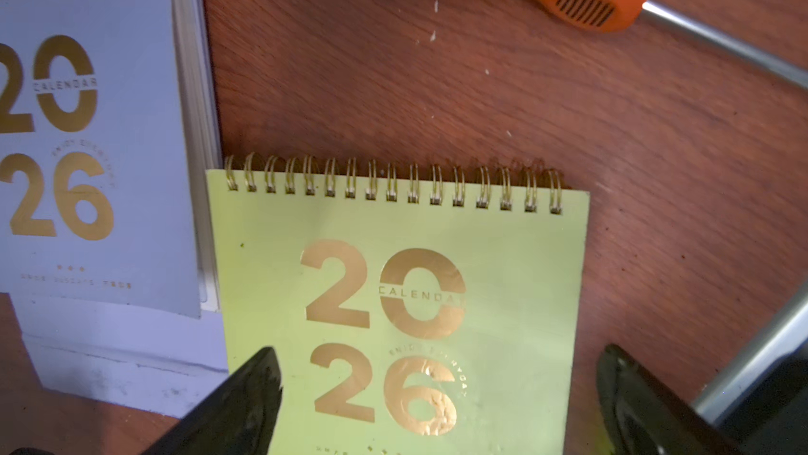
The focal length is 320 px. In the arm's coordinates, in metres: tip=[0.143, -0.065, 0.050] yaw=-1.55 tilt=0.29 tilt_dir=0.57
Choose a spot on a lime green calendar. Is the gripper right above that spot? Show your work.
Lime green calendar: pixel (407, 286)
Where the gripper would land: (456, 309)
Gap right in the picture ≈ -0.019 m
Gap up in the picture ≈ 0.006 m
Picture right, in the arm's axes = (cos(yaw), sin(yaw)) = (cos(-1.55), sin(-1.55)) = (0.021, -1.000)
Picture up, in the arm's axes = (-sin(yaw), cos(yaw)) = (1.000, 0.021)
Move = gap right * picture right + gap up * picture up = -0.019 * (0.021, -1.000) + 0.006 * (1.000, 0.021) = (0.006, 0.019) m
Target = tip + move = (0.143, -0.065) + (0.006, 0.019) = (0.149, -0.046) m
Distance to move = sqrt(0.006^2 + 0.019^2) = 0.01992 m
Lined up (within 0.02 m)? 0.01992 < 0.02, so yes
